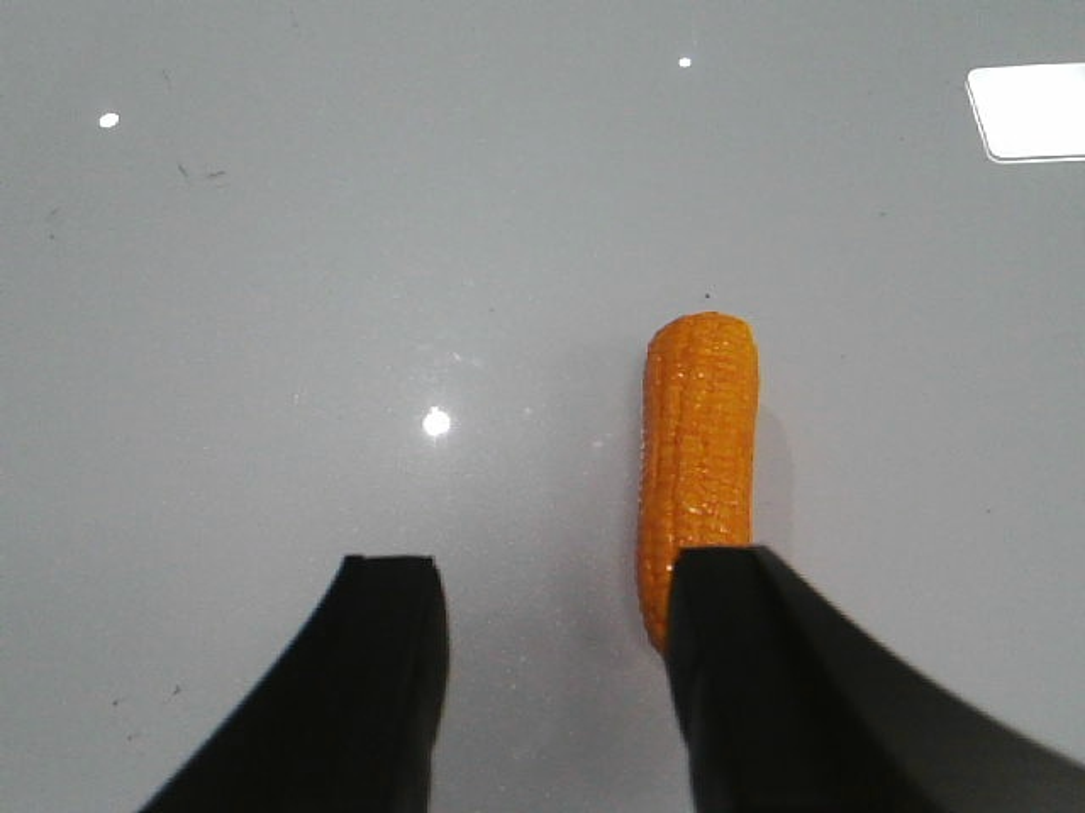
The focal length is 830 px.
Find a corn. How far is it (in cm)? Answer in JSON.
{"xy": [702, 356], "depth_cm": 31.0}
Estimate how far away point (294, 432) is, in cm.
36.6
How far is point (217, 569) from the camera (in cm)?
33.4
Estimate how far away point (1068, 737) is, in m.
0.269
